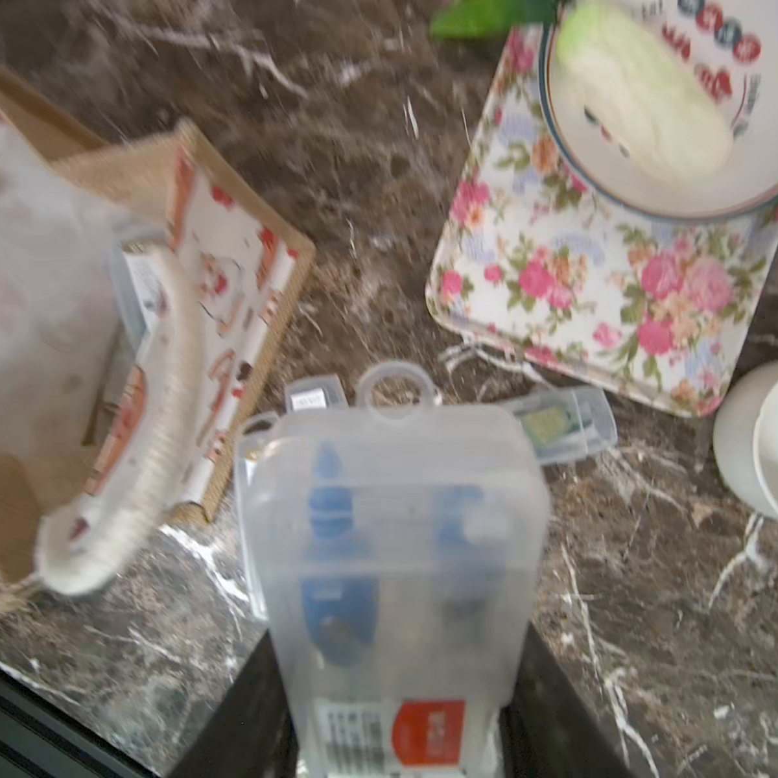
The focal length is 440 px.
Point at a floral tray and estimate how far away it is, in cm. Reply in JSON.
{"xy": [620, 298], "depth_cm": 31.2}
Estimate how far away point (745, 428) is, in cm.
26.8
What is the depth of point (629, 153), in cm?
28.9
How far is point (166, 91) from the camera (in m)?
0.35
